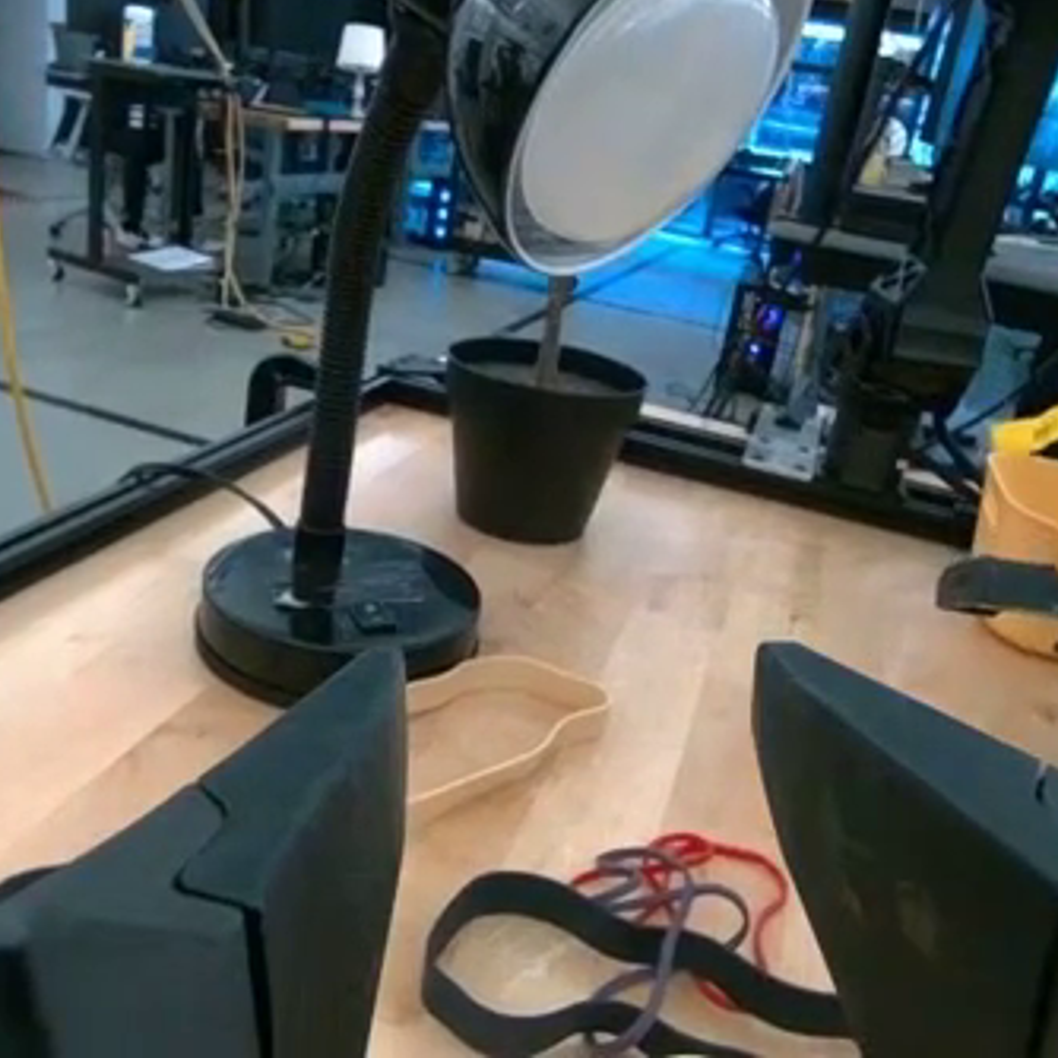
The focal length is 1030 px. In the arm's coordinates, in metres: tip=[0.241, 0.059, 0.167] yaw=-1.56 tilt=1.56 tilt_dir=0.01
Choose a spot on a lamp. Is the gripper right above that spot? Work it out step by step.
Lamp: pixel (603, 30)
Where the gripper would land: below the picture
Error right in the picture ≈ 0.010 m
Error up in the picture ≈ 0.213 m
Picture right, in the arm's axes = (cos(yaw), sin(yaw)) = (cos(-1.56), sin(-1.56)) = (0.011, -1.000)
Picture up, in the arm's axes = (-sin(yaw), cos(yaw)) = (1.000, 0.011)
Move = error right * picture right + error up * picture up = 0.010 * (0.011, -1.000) + 0.213 * (1.000, 0.011) = (0.213, -0.008) m
New position = tip + move = (0.241, 0.059) + (0.213, -0.008) = (0.454, 0.051) m
Length of the move = sqrt(0.213^2 + (-0.008)^2) = 0.213 m
Lined up (within 0.02 m)? 0.213 >= 0.02, so no
